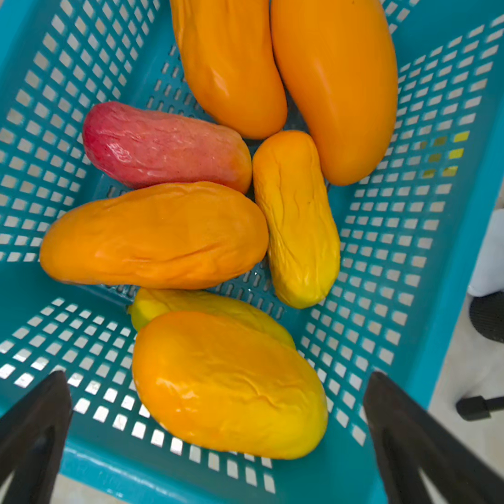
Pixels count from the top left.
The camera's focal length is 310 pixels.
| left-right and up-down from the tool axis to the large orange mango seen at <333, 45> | 71 mm to the right, 92 mm up |
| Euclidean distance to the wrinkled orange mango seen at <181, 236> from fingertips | 96 mm |
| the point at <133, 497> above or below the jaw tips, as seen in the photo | below |
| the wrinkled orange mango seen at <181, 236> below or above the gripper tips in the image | above |
